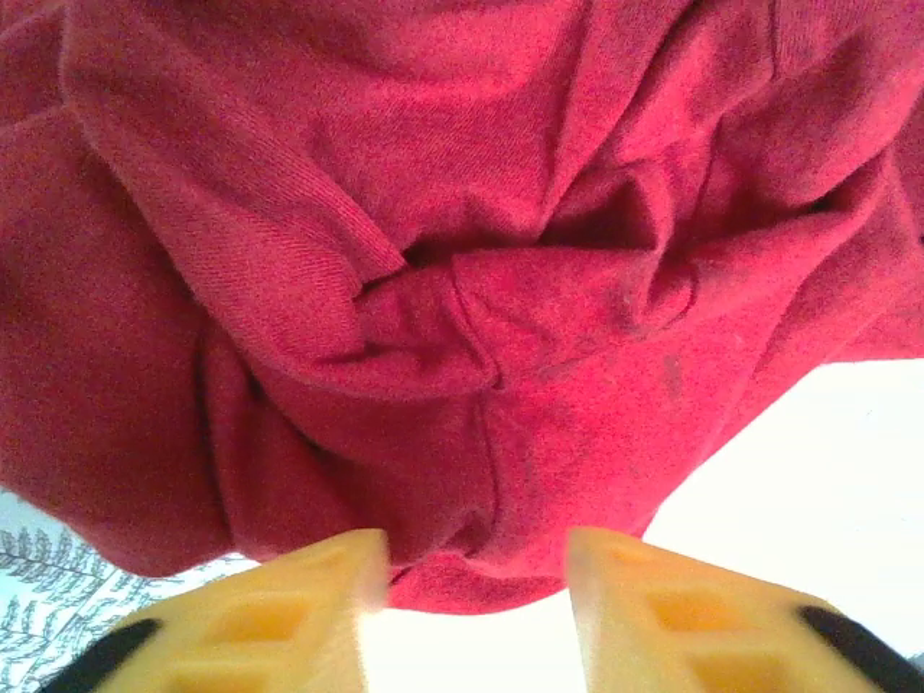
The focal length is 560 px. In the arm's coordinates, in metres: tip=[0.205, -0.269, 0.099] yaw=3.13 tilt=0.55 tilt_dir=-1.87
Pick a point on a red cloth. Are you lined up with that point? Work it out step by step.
Red cloth: pixel (443, 273)
Spot straight below the gripper: (449, 507)
Gap right in the picture ≈ -0.003 m
Gap up in the picture ≈ 0.052 m
Picture right, in the arm's axes = (cos(yaw), sin(yaw)) = (cos(3.13), sin(3.13)) = (-1.000, 0.012)
Picture up, in the arm's axes = (-sin(yaw), cos(yaw)) = (-0.012, -1.000)
Move = gap right × picture right + gap up × picture up = -0.003 × (-1.000, 0.012) + 0.052 × (-0.012, -1.000) = (0.002, -0.052) m
Goal = tip + move = (0.205, -0.269) + (0.002, -0.052) = (0.207, -0.321) m
Length of the move = √(0.002² + (-0.052)²) = 0.052 m
Lined up (within 0.02 m)? 0.052 ≥ 0.02, so no
